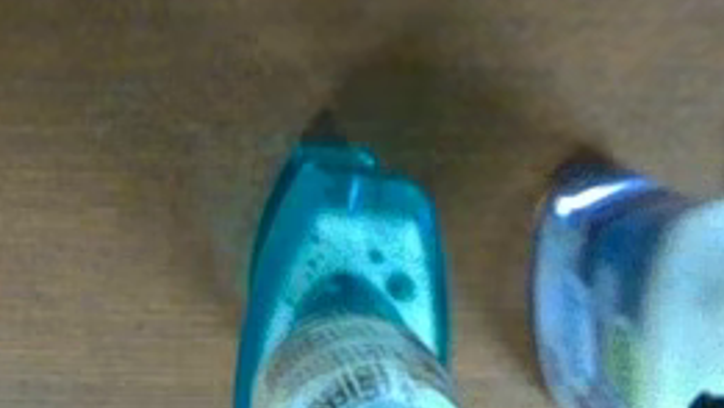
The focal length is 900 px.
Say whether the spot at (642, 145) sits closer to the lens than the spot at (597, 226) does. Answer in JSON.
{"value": false}
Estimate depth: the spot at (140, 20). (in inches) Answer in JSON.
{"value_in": 11.2}
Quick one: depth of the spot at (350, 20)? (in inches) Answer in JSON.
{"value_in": 11.4}
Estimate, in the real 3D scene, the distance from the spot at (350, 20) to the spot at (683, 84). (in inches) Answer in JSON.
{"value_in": 4.3}
